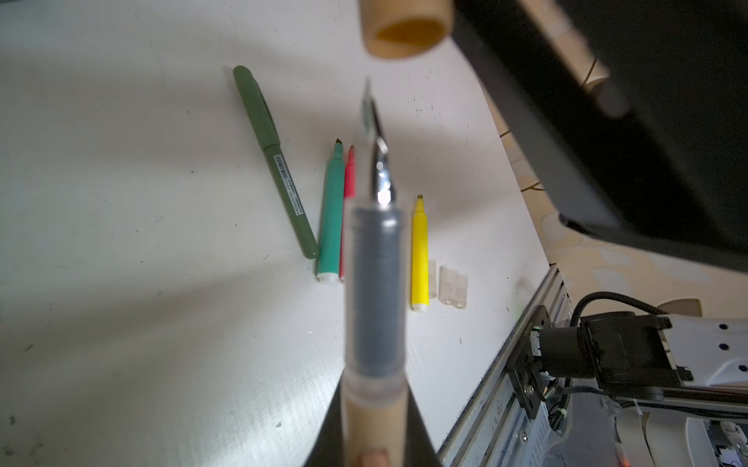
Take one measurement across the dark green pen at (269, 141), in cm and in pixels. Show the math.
Physical size ≈ 13.7 cm
Edge pixels: (240, 65), (314, 257)
Apparent size = sqrt((314 - 240)^2 + (257 - 65)^2) = 206 px
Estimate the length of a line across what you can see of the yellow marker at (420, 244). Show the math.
Physical size ≈ 11.8 cm
Edge pixels: (420, 195), (420, 311)
Apparent size = 311 - 195 = 116 px
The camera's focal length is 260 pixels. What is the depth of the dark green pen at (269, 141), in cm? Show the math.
Depth = focal length * physical size / apparent size = 260 * 13.7 / 206 = 17.3 cm
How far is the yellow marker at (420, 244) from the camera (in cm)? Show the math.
Depth = focal length * physical size / apparent size = 260 * 11.8 / 116 = 26.4 cm
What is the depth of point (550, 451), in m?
0.34
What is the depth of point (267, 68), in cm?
21.0
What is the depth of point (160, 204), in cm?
13.8
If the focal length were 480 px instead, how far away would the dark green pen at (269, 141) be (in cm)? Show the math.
Depth = focal length * physical size / apparent size = 480 * 13.7 / 206 = 31.9 cm
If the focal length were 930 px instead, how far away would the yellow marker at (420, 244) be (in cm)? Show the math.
Depth = focal length * physical size / apparent size = 930 * 11.8 / 116 = 94.6 cm
